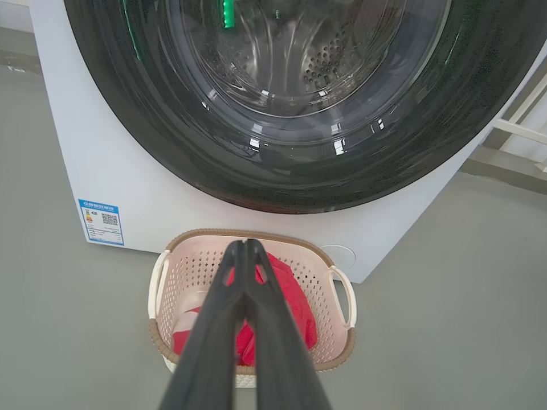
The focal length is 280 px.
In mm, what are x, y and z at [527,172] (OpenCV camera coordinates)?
(996, -129, 1123)

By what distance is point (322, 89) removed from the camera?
0.35m

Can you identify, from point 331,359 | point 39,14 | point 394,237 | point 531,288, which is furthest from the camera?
point 531,288

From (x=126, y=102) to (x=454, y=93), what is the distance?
1.148ft

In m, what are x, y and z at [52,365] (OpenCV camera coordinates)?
(-0.304, 0.222, 0.353)

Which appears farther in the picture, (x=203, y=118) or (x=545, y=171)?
(x=545, y=171)

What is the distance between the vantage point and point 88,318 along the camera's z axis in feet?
1.35

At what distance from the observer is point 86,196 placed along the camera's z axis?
0.42 metres

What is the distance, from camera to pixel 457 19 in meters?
0.26

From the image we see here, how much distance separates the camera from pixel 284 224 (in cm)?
47.2

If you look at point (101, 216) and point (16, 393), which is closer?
point (16, 393)

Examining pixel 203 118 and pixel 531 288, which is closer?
pixel 203 118

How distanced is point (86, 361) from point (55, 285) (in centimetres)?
14.6

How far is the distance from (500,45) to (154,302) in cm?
45.6

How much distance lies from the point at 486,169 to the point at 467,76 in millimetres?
1080

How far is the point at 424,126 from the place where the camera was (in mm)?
321

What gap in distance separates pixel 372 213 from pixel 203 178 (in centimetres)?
27.6

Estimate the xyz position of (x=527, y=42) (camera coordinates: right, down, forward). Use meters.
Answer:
(0.237, -0.151, 0.259)

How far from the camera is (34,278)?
42.8cm

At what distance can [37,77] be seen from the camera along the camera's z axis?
78.7cm

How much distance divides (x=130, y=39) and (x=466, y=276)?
84.3 centimetres

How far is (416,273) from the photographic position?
67.6 cm

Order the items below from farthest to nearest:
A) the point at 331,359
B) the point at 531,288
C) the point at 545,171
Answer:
the point at 545,171, the point at 531,288, the point at 331,359
